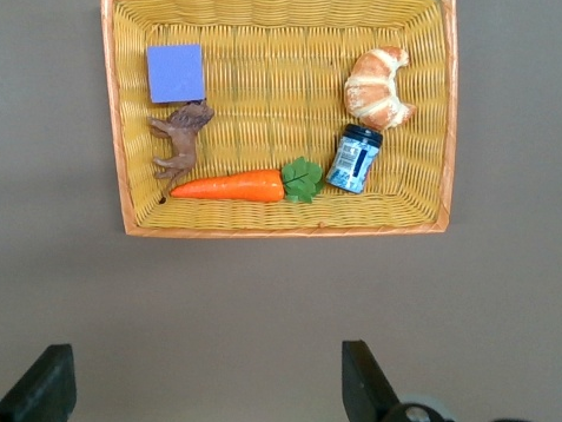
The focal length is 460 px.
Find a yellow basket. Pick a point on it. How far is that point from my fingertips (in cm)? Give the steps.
Where the fingertips would meet: at (209, 349), depth ≈ 16.4 cm
Yellow basket: at (282, 45), depth ≈ 56.3 cm
Ahead = object depth − fingertip depth = 56.3 − 16.4 = 39.9 cm
Right of the fingertips ≈ 6.4 cm
Down from the fingertips ≈ -23.0 cm
Straight-line distance = √(ahead² + right² + down²) = √(39.9² + 6.4² + (-23.0)²) = 46.5 cm
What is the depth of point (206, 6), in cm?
51.3
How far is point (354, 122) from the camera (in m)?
0.58
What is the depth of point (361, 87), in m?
0.54
